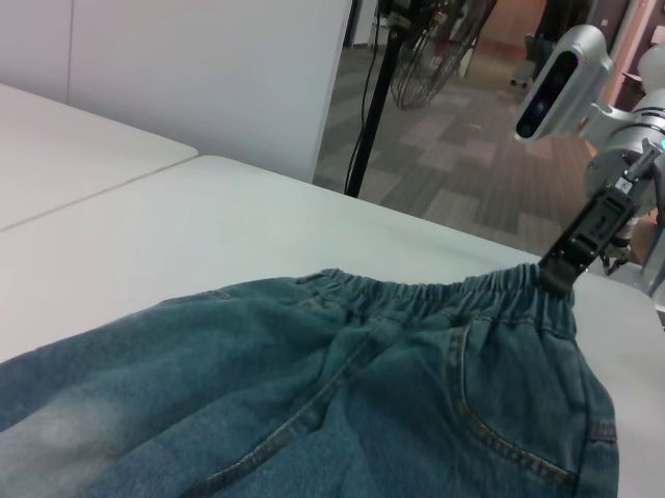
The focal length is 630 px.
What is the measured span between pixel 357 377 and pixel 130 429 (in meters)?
0.146

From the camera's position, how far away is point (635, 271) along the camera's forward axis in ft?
6.775

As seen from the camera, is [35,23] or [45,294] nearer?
[45,294]

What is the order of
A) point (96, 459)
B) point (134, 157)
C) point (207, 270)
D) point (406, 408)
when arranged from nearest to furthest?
point (96, 459) < point (406, 408) < point (207, 270) < point (134, 157)

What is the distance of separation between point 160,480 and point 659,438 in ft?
1.191

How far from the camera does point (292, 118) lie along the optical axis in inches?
33.79

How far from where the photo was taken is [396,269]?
25.05 inches

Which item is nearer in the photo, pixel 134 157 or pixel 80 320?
pixel 80 320

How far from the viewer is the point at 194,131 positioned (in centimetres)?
90.0

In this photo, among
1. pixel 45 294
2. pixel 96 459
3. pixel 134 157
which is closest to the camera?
pixel 96 459

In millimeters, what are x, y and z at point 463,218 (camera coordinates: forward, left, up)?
(2704, -589, 148)

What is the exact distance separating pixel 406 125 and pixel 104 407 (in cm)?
402.2

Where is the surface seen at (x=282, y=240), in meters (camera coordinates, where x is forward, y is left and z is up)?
(0.641, 0.044, 0.013)

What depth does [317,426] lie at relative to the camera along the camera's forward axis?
0.359 meters

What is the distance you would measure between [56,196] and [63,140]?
0.599 feet

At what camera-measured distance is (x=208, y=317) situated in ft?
1.345

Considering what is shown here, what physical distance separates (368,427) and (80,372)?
6.38 inches

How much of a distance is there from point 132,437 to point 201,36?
660mm

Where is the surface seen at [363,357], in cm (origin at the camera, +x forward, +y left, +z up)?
(43.0, -2.5, -7.1)

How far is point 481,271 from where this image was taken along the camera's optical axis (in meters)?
0.675

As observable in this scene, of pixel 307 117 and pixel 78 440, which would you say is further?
pixel 307 117

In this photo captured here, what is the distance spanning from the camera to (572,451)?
0.369 meters

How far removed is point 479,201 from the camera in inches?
116.84
